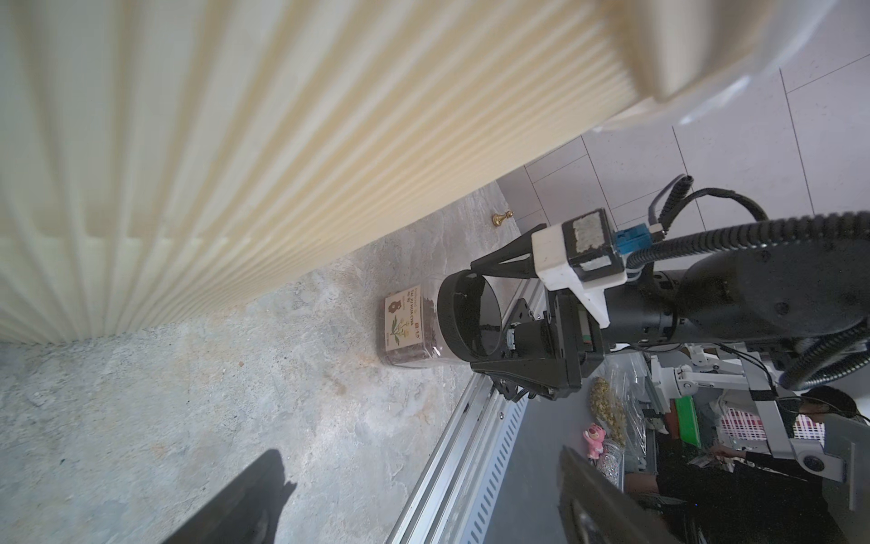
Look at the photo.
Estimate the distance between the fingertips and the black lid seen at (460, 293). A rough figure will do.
It measures 0.22 m.
